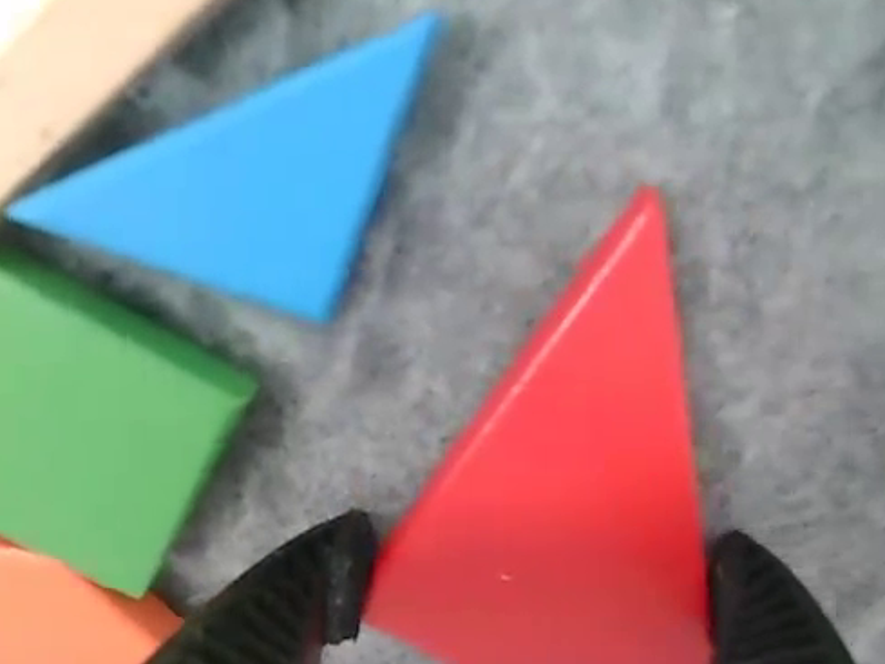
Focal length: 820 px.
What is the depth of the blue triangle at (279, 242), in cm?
8.2
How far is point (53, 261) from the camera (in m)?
0.101
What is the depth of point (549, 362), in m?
0.097
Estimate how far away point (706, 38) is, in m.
0.089
